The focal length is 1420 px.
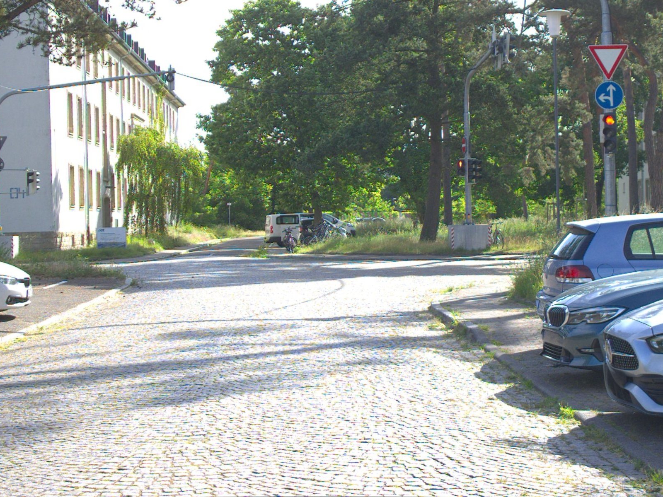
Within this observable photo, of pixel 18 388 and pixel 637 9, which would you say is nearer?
pixel 18 388

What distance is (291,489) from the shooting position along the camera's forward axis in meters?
7.89

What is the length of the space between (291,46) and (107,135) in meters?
11.6

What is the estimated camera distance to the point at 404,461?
8.76 m

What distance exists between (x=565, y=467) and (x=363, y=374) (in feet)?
15.7

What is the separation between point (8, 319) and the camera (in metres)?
22.0

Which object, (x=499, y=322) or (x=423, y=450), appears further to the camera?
(x=499, y=322)

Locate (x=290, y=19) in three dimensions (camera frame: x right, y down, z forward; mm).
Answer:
(-2082, -11531, 71808)

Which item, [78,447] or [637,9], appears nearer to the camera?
[78,447]

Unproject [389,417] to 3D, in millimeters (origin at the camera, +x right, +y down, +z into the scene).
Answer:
(437, 1263, 10711)

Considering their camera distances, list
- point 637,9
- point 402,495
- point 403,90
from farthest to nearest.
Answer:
point 403,90, point 637,9, point 402,495

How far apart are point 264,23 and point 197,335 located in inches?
2186

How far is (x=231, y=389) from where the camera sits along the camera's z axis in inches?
490

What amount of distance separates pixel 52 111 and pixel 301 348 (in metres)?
48.4

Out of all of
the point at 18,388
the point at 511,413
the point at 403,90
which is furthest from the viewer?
the point at 403,90

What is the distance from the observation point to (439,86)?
5707 centimetres

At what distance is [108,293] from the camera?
29733 millimetres

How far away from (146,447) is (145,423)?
3.70 feet

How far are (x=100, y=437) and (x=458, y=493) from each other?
3.11 m

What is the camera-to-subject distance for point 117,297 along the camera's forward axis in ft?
94.2

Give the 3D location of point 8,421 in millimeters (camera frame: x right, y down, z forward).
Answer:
(-2471, 1315, 10841)

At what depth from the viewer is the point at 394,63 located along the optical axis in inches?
2166

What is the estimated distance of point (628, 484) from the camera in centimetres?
839
